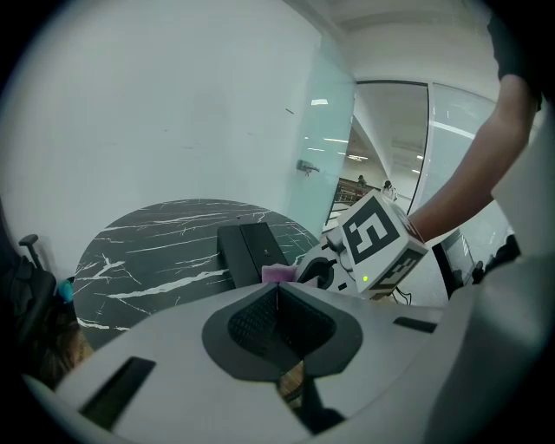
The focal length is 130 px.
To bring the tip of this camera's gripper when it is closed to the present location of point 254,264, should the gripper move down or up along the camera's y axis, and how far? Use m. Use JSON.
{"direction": "down", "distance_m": 0.028}

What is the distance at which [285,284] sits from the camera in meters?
0.10

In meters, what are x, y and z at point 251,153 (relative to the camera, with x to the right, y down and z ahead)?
(-0.156, -0.430, 0.777)

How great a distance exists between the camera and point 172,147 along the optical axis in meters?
0.50

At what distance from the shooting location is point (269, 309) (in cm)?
8.8

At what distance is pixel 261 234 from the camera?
286 mm

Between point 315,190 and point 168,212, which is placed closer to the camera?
point 168,212

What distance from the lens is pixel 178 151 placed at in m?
0.53

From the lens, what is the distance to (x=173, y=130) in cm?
46.6

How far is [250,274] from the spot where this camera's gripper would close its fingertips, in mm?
122

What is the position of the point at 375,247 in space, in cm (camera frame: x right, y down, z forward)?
(8.7, 2.4, 9.7)

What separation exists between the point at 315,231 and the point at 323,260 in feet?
4.75

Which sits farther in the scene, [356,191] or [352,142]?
[356,191]

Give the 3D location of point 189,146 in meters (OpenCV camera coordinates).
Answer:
(-0.447, -0.383, 0.550)

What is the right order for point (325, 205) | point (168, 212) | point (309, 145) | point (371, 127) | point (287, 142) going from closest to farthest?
point (168, 212) → point (287, 142) → point (309, 145) → point (325, 205) → point (371, 127)

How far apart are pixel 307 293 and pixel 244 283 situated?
14.6 cm

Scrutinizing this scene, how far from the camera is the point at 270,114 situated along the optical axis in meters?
0.73

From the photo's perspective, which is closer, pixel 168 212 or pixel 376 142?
pixel 168 212

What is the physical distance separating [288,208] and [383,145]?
3642 millimetres

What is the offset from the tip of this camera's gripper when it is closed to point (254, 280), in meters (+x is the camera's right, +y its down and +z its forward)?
(-0.045, 0.049, 0.098)

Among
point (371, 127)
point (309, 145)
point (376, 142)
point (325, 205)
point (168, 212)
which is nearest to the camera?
point (168, 212)

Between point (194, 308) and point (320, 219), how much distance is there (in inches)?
63.01

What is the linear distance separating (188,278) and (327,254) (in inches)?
10.57

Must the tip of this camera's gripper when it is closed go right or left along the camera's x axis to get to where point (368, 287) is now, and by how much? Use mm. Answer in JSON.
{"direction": "right", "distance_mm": 72}

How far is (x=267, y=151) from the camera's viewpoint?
2.750ft

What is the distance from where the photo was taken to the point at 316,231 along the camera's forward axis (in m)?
1.58

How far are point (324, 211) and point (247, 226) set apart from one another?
1430 mm
